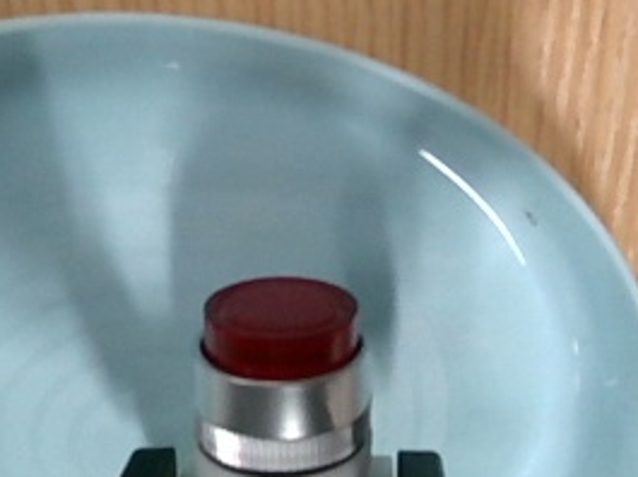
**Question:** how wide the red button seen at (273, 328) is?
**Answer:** around 0.022m

